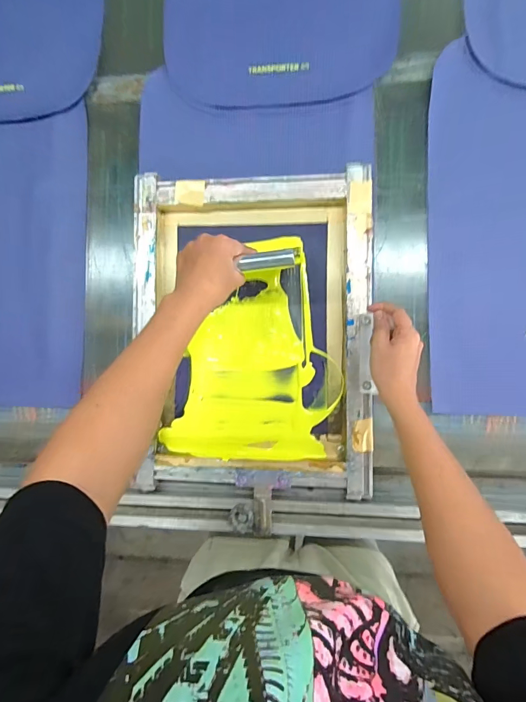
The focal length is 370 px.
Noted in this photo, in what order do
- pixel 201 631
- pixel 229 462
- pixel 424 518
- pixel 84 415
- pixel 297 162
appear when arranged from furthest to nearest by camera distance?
pixel 297 162, pixel 229 462, pixel 424 518, pixel 84 415, pixel 201 631

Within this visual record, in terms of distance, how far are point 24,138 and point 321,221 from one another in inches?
21.00

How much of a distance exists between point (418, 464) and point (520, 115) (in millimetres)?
615

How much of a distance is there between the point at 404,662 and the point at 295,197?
58.1 centimetres

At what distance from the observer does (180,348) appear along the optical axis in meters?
0.411

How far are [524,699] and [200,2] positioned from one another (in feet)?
3.105

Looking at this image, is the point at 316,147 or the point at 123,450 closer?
the point at 123,450

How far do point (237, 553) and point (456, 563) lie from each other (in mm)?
355

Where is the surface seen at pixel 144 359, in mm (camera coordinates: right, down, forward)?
(-121, 9, 380)

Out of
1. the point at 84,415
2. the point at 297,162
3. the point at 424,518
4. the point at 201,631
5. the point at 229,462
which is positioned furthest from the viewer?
the point at 297,162

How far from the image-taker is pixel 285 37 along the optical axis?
64.7cm

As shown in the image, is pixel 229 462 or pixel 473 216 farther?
pixel 473 216

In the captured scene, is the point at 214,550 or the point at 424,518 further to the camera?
the point at 214,550

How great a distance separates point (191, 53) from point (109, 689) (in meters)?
0.799

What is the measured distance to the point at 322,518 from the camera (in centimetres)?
57.3

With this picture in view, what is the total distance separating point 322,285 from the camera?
60.1cm

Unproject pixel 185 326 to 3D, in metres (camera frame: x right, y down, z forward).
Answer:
(-0.086, -0.027, 0.412)

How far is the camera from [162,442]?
61.8 cm

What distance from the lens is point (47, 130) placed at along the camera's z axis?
0.646m

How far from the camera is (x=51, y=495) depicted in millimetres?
276

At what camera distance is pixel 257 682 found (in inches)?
9.06

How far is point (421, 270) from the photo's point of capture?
0.589 meters

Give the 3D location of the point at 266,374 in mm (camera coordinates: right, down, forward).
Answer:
(6, 37, 607)
